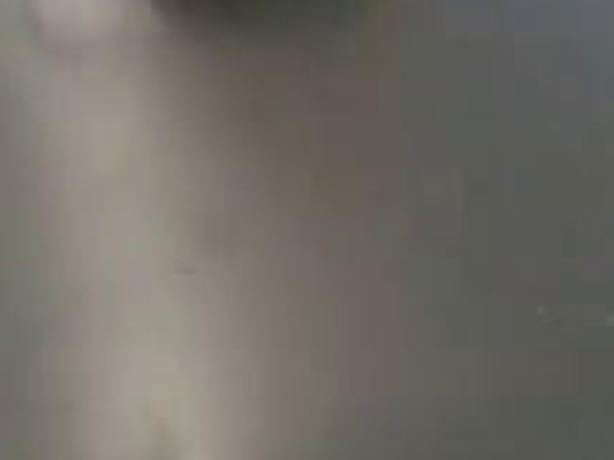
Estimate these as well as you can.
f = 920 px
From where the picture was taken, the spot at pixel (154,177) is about 22.2 centimetres away.
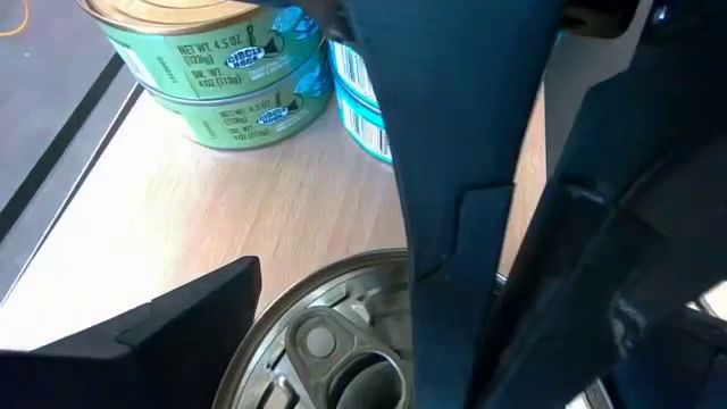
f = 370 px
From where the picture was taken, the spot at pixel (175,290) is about 8.1 centimetres away.
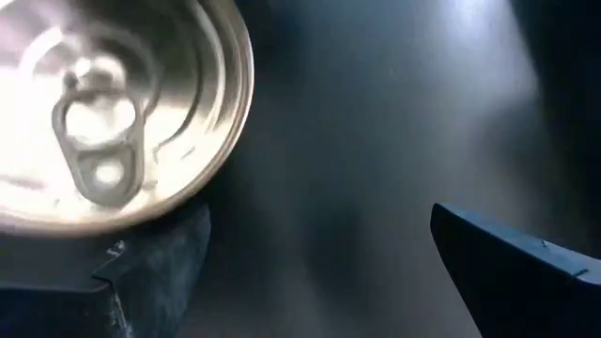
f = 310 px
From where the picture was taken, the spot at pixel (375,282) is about 13.5 centimetres away.
